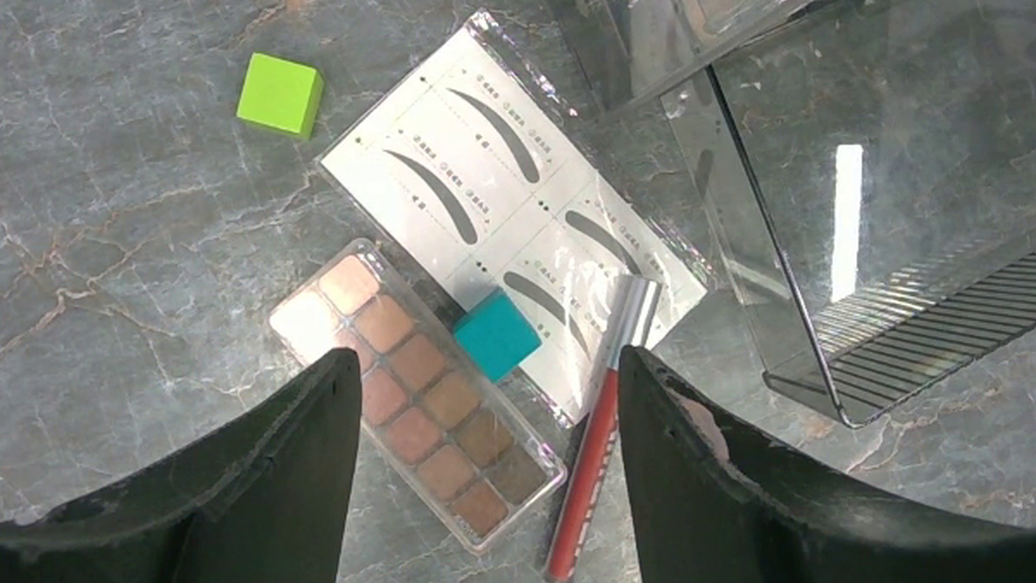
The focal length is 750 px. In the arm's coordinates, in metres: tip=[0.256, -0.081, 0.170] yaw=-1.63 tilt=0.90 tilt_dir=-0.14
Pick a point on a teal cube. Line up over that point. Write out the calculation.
Teal cube: pixel (497, 337)
Where the gripper would land: (451, 325)
Gap right in the picture ≈ 0.017 m
Gap up in the picture ≈ -0.004 m
Picture right, in the arm's axes = (cos(yaw), sin(yaw)) = (cos(-1.63), sin(-1.63)) = (-0.059, -0.998)
Picture up, in the arm's axes = (-sin(yaw), cos(yaw)) = (0.998, -0.059)
Move = gap right × picture right + gap up × picture up = 0.017 × (-0.059, -0.998) + (-0.004) × (0.998, -0.059) = (-0.005, -0.017) m
Target = tip + move = (0.256, -0.081) + (-0.005, -0.017) = (0.251, -0.098) m
Distance to move = √((-0.005)² + (-0.017)²) = 0.018 m
Lined up to begin with (within 0.02 m)? 0.018 < 0.02, so yes
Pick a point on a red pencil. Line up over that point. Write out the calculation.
Red pencil: pixel (638, 290)
Where the gripper would land: (451, 325)
Gap right in the picture ≈ 0.079 m
Gap up in the picture ≈ 0.013 m
Picture right, in the arm's axes = (cos(yaw), sin(yaw)) = (cos(-1.63), sin(-1.63)) = (-0.059, -0.998)
Picture up, in the arm's axes = (-sin(yaw), cos(yaw)) = (0.998, -0.059)
Move = gap right × picture right + gap up × picture up = 0.079 × (-0.059, -0.998) + 0.013 × (0.998, -0.059) = (0.008, -0.080) m
Target = tip + move = (0.256, -0.081) + (0.008, -0.080) = (0.264, -0.161) m
Distance to move = √(0.008² + (-0.080)²) = 0.080 m
Lined up to begin with (within 0.02 m)? 0.080 ≥ 0.02, so no
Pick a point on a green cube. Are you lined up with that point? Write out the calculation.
Green cube: pixel (283, 83)
Where the gripper would land: (451, 325)
Gap right in the picture ≈ -0.061 m
Gap up in the picture ≈ 0.091 m
Picture right, in the arm's axes = (cos(yaw), sin(yaw)) = (cos(-1.63), sin(-1.63)) = (-0.059, -0.998)
Picture up, in the arm's axes = (-sin(yaw), cos(yaw)) = (0.998, -0.059)
Move = gap right × picture right + gap up × picture up = -0.061 × (-0.059, -0.998) + 0.091 × (0.998, -0.059) = (0.094, 0.056) m
Target = tip + move = (0.256, -0.081) + (0.094, 0.056) = (0.350, -0.025) m
Distance to move = √(0.094² + 0.056²) = 0.109 m
Lined up (within 0.02 m)? 0.109 ≥ 0.02, so no
